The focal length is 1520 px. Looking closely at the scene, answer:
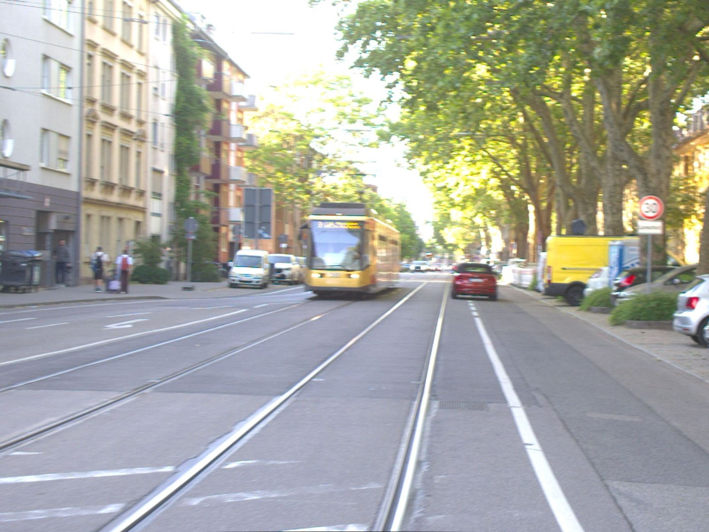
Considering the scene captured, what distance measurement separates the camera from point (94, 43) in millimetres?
62172

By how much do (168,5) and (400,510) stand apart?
229ft

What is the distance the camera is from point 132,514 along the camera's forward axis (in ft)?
29.4

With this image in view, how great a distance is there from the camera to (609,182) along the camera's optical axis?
67531 mm

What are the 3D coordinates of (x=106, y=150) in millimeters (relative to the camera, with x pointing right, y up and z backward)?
(-10678, 4909, -65201)

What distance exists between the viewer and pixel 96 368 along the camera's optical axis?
19956mm

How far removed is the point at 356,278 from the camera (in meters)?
53.4

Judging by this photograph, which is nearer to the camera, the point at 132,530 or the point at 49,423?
the point at 132,530

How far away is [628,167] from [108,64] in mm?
22884

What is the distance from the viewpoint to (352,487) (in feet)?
33.5

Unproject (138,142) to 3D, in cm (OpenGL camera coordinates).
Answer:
(-1017, 577, -7133)

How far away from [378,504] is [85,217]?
175 feet

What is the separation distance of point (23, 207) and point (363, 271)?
12102 mm

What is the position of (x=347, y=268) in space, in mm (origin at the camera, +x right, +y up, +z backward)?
(-261, -106, -53599)

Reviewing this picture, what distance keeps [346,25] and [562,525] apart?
51304 mm

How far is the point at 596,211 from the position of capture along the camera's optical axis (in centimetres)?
6738

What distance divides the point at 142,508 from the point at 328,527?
4.13 ft

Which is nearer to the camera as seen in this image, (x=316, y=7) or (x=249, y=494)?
(x=249, y=494)

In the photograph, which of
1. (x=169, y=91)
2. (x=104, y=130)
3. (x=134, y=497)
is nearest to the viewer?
(x=134, y=497)

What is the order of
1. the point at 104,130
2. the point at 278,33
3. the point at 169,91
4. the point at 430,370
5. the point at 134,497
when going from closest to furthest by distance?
the point at 134,497, the point at 430,370, the point at 278,33, the point at 104,130, the point at 169,91

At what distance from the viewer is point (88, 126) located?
61.5 m

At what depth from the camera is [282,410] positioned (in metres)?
15.2

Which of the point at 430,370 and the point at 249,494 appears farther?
the point at 430,370
